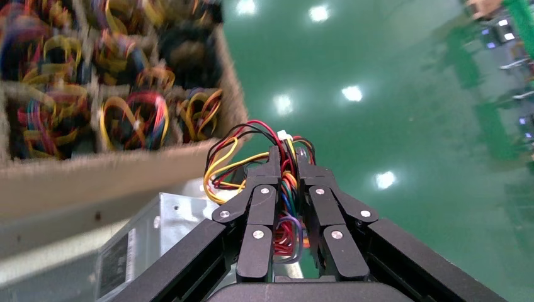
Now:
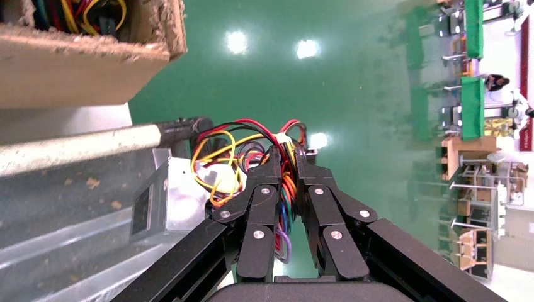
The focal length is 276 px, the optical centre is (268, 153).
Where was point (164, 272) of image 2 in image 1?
on the gripper
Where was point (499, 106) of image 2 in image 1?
out of view
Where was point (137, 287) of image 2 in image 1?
on the gripper
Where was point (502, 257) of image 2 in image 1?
out of view
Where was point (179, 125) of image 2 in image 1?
hidden
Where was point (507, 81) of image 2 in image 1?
out of view
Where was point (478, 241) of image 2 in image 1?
out of view
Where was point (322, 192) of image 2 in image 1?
on the gripper
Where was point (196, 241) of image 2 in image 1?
on the gripper
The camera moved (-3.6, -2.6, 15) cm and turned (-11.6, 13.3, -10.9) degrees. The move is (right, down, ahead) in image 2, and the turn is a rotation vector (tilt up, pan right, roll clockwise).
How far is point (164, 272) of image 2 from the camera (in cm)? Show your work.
Match in image 1: it moves with the camera, so can't triangulate
Estimated depth ~ 7.5 cm
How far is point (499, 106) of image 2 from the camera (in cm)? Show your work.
Match in image 1: out of view, so can't triangulate
Estimated depth ~ 520.1 cm
